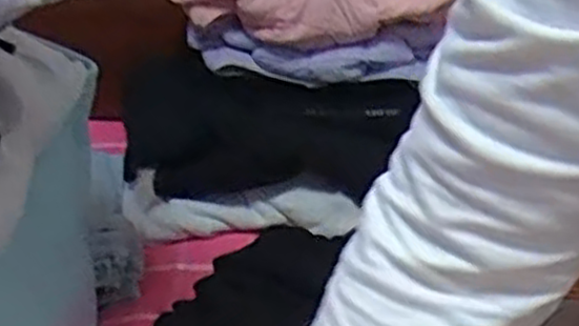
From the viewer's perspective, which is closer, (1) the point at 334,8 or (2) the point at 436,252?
(2) the point at 436,252

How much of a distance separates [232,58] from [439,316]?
2.815 feet

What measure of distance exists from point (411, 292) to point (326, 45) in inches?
31.79

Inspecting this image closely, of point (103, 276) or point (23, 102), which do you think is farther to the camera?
point (103, 276)

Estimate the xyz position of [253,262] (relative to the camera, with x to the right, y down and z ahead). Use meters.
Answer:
(-0.043, 0.123, 1.000)

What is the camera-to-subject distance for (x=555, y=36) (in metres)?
0.26

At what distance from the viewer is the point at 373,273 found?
0.35 metres

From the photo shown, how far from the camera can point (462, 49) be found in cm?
30.2

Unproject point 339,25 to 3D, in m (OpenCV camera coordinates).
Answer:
(0.068, -0.183, 1.079)

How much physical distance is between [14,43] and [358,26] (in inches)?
19.31

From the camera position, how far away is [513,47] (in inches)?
10.85

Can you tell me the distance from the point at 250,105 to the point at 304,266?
272mm

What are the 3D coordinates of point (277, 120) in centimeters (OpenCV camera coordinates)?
(-1.5, -5.9, 112.9)

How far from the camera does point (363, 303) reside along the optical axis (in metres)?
0.35

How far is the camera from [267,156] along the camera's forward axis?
44.16 inches

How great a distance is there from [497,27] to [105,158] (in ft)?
3.57

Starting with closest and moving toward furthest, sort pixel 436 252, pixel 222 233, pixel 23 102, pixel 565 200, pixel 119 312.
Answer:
pixel 565 200, pixel 436 252, pixel 23 102, pixel 119 312, pixel 222 233

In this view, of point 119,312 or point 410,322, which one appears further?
point 119,312

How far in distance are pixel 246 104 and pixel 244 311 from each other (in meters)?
0.32

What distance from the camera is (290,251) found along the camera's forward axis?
98.6 centimetres

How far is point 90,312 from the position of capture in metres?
0.90

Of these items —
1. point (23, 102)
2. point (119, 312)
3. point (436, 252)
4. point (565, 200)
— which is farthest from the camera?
point (119, 312)

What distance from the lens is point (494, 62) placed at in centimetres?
28.4
